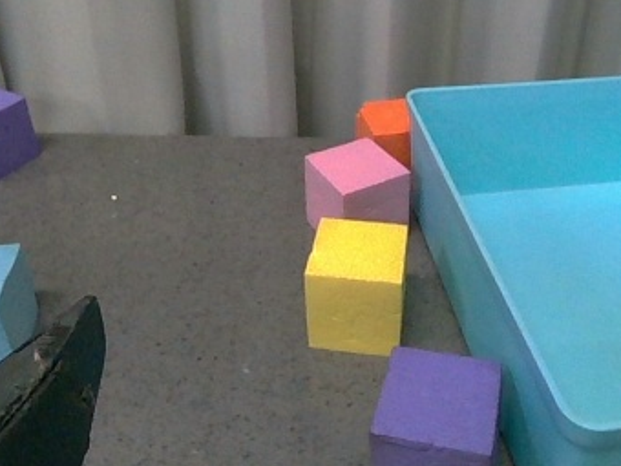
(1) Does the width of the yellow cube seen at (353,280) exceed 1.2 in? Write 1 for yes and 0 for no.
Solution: 1
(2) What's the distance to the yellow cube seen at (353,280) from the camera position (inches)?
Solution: 17.3 in or so.
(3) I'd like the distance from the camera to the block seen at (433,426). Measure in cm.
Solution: It's 35.0 cm away.
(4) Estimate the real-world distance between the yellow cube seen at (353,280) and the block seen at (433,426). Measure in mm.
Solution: Estimated: 111 mm.
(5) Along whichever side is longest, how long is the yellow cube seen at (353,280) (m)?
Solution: It comes to about 0.083 m.
